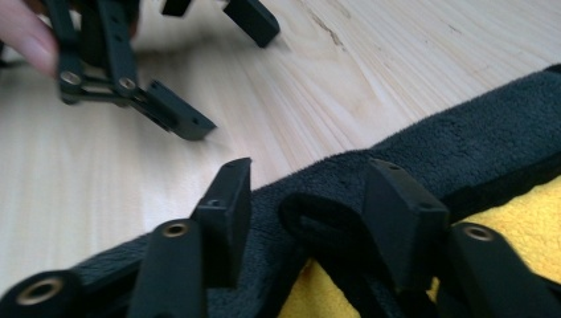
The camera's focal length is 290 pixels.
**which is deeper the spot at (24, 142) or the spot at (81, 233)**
It's the spot at (24, 142).

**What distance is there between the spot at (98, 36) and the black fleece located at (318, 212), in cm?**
About 13.8 centimeters.

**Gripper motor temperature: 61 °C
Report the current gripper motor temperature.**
The gripper motor temperature is 61 °C.

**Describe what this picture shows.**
A black gripper is over a soft dark and yellow fabric item on a pale wooden surface, with another black gripper and part of a hand at the upper left.

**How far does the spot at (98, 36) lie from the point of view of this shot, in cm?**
It's 14.3 centimeters away.

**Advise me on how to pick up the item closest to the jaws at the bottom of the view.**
Pinch a raised fold of the soft fabric between the jaws and lift it slowly so it doesn't slip.

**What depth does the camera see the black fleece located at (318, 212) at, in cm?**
Looks like 11.0 centimeters.

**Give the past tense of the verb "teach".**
The past tense of "teach" is "taught".

